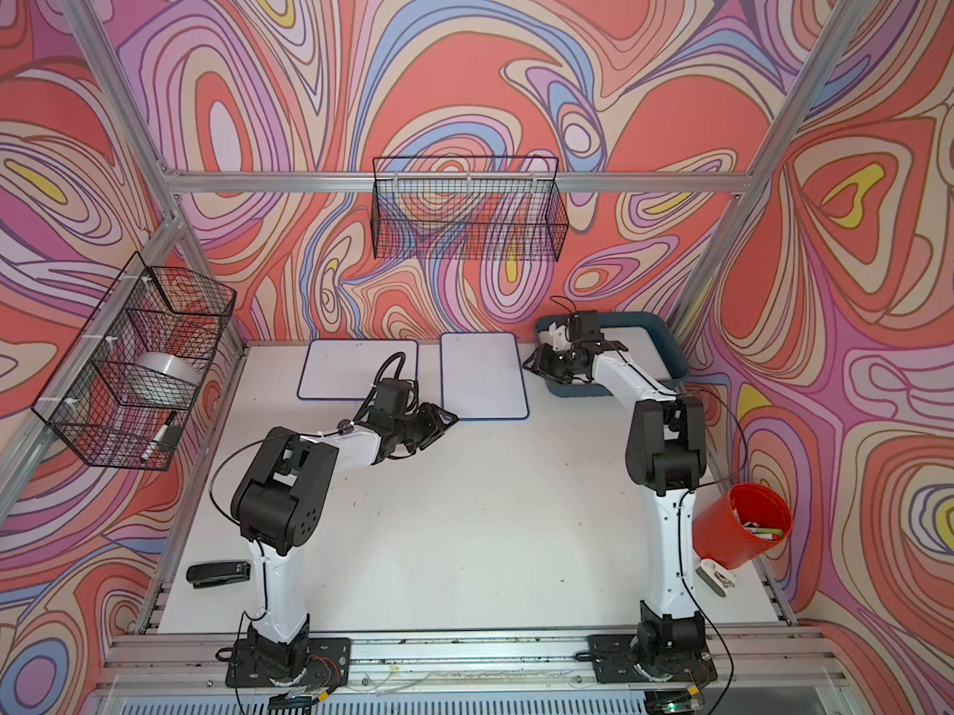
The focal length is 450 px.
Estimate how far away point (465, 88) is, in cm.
81.2
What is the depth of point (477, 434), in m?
1.047
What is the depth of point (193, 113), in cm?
82.4
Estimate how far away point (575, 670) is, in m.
0.745
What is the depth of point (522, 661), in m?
0.764
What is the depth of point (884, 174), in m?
0.661
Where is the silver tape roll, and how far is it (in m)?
(155, 380), 0.709 m
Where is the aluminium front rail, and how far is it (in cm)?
(477, 666), 75.5 cm
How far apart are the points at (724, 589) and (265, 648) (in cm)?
78.3
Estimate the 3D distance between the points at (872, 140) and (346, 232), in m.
0.926
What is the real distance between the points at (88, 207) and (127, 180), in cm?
12.7
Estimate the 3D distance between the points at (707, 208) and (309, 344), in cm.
100.8
